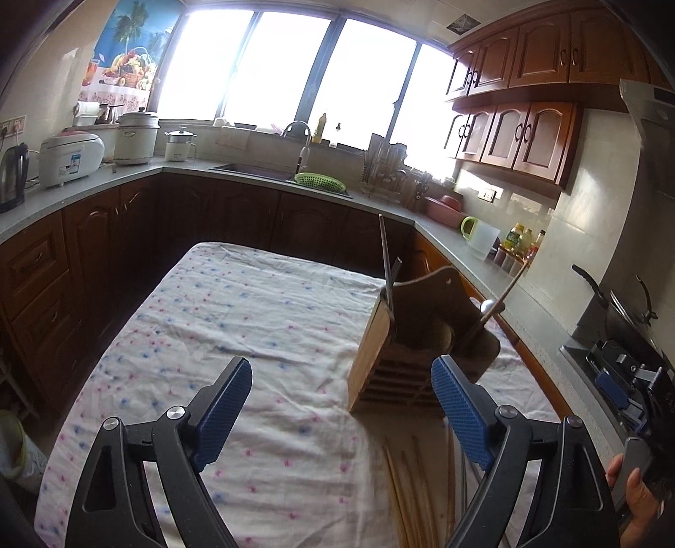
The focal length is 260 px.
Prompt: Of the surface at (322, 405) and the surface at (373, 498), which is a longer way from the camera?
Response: Of the surface at (322, 405) and the surface at (373, 498), the one sitting further away is the surface at (322, 405).

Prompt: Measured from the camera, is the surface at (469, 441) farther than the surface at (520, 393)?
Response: No

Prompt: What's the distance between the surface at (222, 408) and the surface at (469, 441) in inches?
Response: The straight-line distance between the surface at (222, 408) and the surface at (469, 441) is 3.3 inches.

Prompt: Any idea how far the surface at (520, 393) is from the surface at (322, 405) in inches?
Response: The real-world distance between the surface at (520, 393) and the surface at (322, 405) is approximately 15.6 inches.

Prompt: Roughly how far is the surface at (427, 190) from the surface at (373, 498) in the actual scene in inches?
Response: The estimated distance from the surface at (373, 498) to the surface at (427, 190) is 68.1 inches.

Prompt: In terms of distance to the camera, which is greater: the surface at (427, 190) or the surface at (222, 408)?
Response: In this photo, of the surface at (427, 190) and the surface at (222, 408), the more distant one is the surface at (427, 190).

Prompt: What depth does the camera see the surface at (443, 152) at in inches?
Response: In this image, the depth of the surface at (443, 152) is roughly 64.5 inches.

